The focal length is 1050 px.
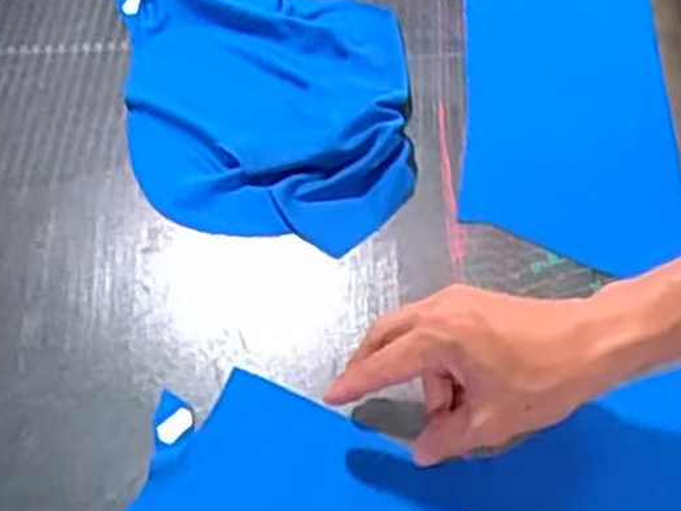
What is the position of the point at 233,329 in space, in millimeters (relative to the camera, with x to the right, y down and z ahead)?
(-65, 45, 674)

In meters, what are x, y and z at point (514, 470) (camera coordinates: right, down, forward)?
(0.099, 0.120, 0.601)

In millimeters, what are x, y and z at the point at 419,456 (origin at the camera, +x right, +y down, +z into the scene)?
(46, 112, 609)

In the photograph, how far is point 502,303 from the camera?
56.5 cm

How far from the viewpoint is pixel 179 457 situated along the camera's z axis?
24.75 inches

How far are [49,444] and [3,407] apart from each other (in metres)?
0.040

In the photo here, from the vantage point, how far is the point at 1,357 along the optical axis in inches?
26.75

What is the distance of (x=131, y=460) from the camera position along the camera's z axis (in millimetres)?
634

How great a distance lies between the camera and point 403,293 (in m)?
0.675

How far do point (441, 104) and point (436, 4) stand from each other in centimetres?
10.0

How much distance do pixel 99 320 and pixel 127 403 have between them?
61 millimetres

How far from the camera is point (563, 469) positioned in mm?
599

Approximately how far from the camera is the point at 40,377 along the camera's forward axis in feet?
2.197

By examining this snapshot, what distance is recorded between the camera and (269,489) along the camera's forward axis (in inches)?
24.14

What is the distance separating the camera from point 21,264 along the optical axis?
0.715 m
